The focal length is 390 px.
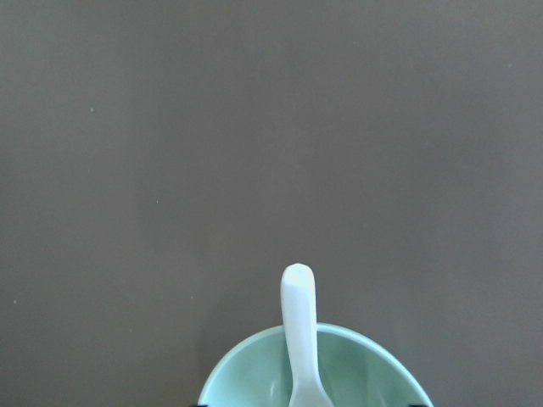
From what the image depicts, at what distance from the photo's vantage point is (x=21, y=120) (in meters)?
0.34

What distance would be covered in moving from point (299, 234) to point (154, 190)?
11.5cm

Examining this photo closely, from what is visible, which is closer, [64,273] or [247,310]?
[247,310]

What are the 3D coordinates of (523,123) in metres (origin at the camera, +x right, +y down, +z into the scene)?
(0.147, -0.046, 0.229)

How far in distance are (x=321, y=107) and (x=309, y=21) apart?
6.0 cm

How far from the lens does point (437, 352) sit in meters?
0.24

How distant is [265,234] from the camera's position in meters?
0.27

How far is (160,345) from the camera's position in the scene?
0.952 feet

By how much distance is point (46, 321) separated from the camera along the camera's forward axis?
0.32 metres

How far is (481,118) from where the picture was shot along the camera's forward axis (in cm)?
23.6

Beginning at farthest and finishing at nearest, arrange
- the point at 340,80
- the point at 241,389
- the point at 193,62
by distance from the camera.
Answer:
the point at 193,62 → the point at 340,80 → the point at 241,389

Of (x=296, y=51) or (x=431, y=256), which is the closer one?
(x=431, y=256)

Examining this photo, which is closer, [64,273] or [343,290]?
[343,290]

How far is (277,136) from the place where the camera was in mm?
270

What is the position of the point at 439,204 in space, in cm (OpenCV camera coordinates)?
(10.2, 0.2, 24.0)

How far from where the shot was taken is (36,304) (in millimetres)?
324

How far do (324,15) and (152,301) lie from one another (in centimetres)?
23.8

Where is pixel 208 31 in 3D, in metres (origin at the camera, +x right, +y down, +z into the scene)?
(-0.047, -0.125, 0.288)

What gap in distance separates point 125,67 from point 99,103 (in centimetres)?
3.5

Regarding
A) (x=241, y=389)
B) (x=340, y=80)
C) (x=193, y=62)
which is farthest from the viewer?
(x=193, y=62)

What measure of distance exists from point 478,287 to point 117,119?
11.03 inches

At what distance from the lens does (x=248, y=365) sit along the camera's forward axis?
227 millimetres

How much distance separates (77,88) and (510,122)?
0.32m
